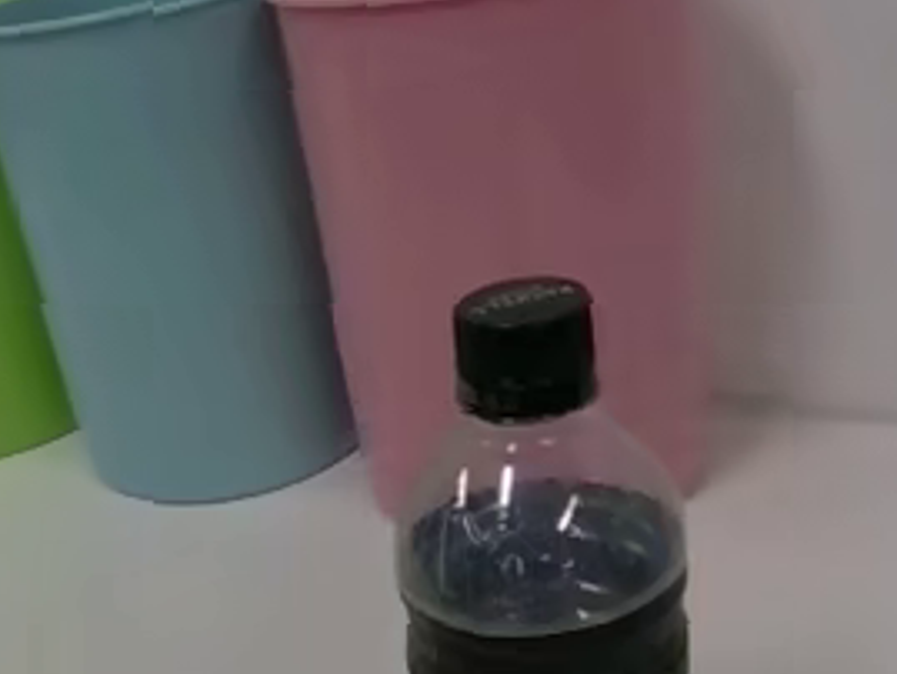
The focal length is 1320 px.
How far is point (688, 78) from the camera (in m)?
0.47
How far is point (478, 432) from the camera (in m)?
0.29
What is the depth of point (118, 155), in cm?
53.4
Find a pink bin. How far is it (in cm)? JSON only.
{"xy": [438, 121], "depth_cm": 45.0}
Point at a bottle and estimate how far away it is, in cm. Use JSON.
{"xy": [545, 588], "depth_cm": 28.5}
